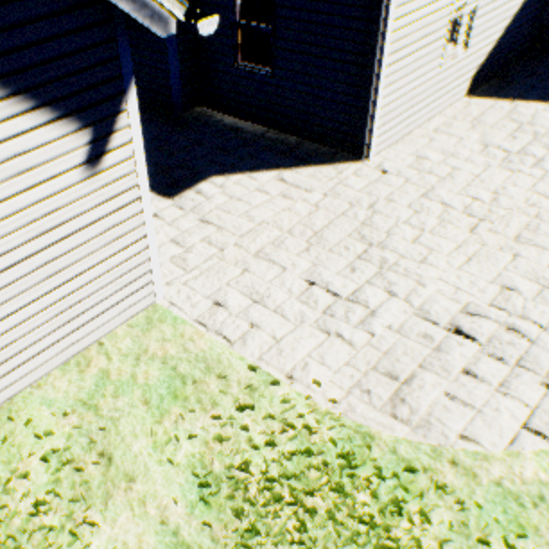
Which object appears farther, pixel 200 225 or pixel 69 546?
pixel 200 225

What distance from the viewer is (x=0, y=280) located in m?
5.20

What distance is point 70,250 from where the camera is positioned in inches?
226

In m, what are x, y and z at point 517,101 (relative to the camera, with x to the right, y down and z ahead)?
(4.65, -3.35, 12.25)

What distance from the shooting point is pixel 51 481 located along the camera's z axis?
16.7 ft

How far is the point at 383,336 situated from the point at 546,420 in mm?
1789

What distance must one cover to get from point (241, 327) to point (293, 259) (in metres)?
1.53

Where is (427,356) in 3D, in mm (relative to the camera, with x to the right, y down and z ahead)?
(1639, 920, 6577)

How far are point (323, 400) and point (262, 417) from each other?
0.68m

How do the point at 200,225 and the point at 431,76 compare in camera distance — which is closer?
the point at 200,225

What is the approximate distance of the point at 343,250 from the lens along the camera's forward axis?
8.15 meters

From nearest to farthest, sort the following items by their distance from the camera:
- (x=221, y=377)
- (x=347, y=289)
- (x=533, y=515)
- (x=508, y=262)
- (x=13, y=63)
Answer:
(x=13, y=63), (x=533, y=515), (x=221, y=377), (x=347, y=289), (x=508, y=262)

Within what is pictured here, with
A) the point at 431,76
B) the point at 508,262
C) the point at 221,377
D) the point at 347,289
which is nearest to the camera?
the point at 221,377

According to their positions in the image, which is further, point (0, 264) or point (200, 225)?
point (200, 225)

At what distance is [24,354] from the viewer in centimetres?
577

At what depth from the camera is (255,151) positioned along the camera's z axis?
10557 millimetres

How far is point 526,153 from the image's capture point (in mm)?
10466

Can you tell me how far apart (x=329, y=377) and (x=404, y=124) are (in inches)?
241

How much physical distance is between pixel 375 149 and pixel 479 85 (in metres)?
3.98

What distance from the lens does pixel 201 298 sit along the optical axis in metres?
7.27

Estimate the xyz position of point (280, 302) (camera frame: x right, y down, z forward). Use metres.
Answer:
(0.04, 0.37, 7.24)

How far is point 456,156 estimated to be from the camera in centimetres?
1037

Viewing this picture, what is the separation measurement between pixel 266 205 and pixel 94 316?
12.0 ft
